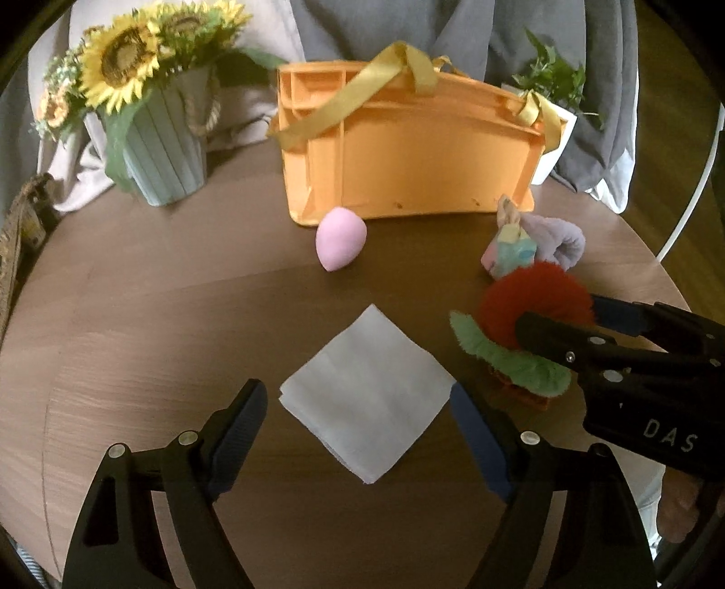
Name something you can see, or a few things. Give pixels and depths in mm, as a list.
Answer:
- sunflower vase (158, 131): 192 mm
- folded white cloth (367, 394): 149 mm

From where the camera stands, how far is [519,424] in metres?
0.143

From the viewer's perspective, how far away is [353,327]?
17.2 cm

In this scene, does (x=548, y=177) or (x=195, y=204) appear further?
(x=548, y=177)

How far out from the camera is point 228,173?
0.319 meters

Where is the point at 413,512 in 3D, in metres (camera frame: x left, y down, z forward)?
(-0.028, 0.106, 0.114)

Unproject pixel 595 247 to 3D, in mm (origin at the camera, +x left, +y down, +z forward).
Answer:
(-333, -85, 282)

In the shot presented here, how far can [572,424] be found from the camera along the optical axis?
0.140m

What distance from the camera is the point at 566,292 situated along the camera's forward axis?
0.395 feet

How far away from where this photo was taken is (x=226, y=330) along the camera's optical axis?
174mm

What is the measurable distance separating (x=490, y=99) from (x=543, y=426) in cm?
25.2

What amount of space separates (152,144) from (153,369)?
0.781ft

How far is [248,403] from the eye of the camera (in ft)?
0.298

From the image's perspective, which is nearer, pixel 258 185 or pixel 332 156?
pixel 332 156

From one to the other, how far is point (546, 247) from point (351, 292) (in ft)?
0.554

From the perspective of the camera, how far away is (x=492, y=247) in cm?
20.1

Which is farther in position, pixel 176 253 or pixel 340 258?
pixel 176 253

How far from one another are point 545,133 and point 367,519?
0.337 meters
